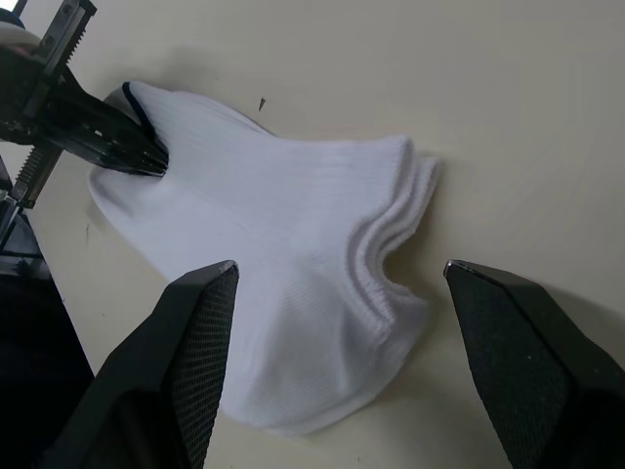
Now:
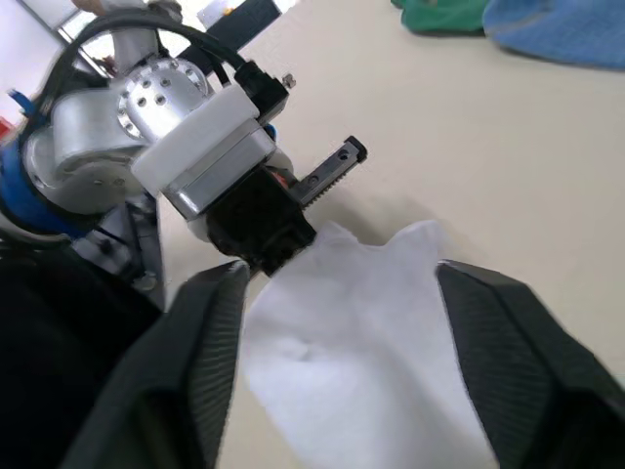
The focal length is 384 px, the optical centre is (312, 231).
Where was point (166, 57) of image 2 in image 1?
out of view
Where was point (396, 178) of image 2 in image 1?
[172, 33]
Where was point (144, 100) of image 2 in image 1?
out of view
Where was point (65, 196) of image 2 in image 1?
out of view
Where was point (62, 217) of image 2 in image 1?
out of view
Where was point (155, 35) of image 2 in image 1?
out of view
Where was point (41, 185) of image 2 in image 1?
out of view
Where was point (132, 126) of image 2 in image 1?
out of view
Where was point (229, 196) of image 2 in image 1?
out of view
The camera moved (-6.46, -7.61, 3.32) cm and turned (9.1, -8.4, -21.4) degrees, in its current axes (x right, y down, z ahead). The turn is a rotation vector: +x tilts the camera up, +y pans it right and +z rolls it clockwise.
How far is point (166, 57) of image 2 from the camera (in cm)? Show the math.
In image 1: out of view, so can't triangulate
Depth by eye ≈ 22.3 cm
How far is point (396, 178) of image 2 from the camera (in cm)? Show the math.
In image 1: (172, 33)
Lens distortion: small
Corrected for the turn = (172, 33) rotated by (-9.1, 8.4, 21.4) degrees = (301, 85)
Shift in x = 301 − 396 = -95 px
Pixels from centre = 301 − 312 = -11 px
Depth = (focal length × move right − pixels from centre × move ahead) ÷ shift = (384 × (-6.46) − (-11) × 3.32) ÷ (-95) = (-2480.64 − (-36.52)) ÷ (-95) = -2444.12 ÷ (-95) = 25.7 cm
